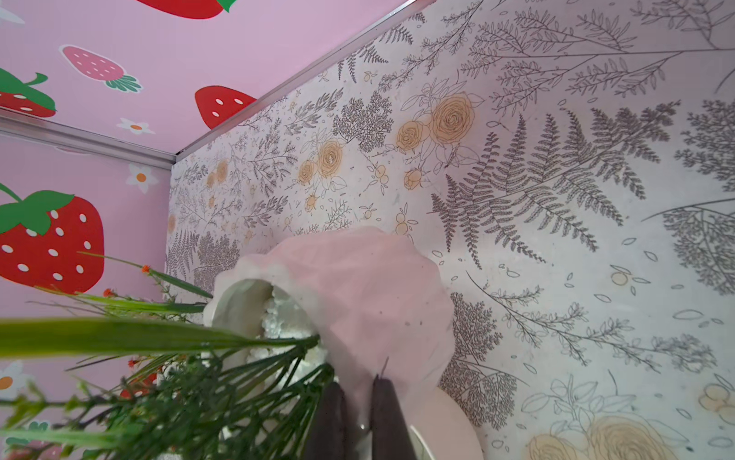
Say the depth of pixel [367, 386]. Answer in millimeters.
The camera is 91 millimeters from pixel [367, 386].
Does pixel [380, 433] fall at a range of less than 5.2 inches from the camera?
Yes.
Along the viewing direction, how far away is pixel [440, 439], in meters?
Looks like 0.189 meters.
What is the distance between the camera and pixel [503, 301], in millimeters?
Looks like 230 millimeters.
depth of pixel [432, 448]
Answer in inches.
Looks like 6.9 inches.
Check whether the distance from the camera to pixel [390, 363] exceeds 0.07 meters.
Yes.
